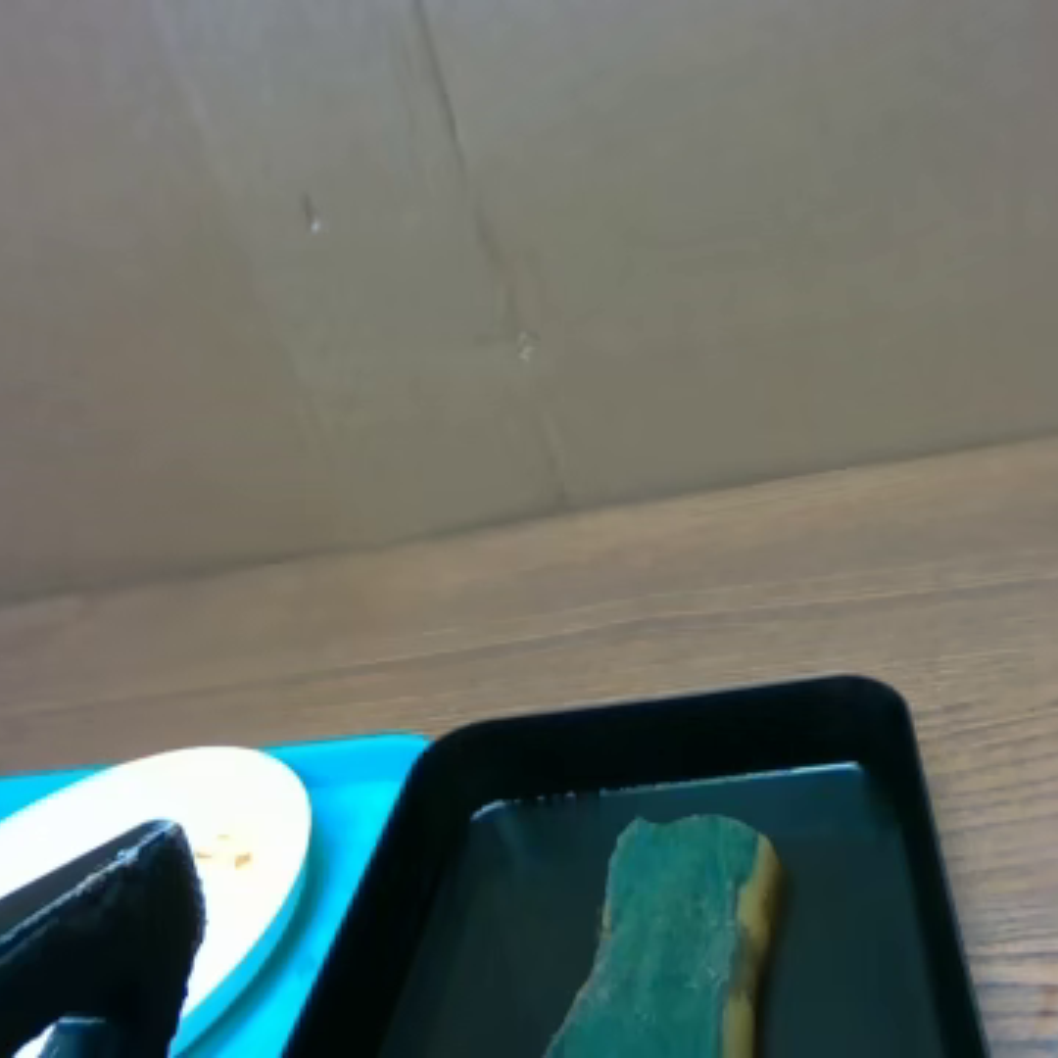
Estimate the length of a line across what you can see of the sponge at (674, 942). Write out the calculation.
Physical size: about 4.9 cm
Opposite edges: (603, 931), (765, 958)
Apparent size = sqrt((765 - 603)^2 + (958 - 931)^2) = 164 px
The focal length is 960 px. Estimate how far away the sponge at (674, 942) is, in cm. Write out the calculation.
Distance from the camera = focal length * physical size / apparent size = 960 * 4.9 / 164 = 28.7 cm
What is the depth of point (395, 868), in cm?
33.6
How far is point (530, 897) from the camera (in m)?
0.340
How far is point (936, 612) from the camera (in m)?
0.454
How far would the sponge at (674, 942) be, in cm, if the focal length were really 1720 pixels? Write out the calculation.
Distance from the camera = focal length * physical size / apparent size = 1720 * 4.9 / 164 = 51.4 cm
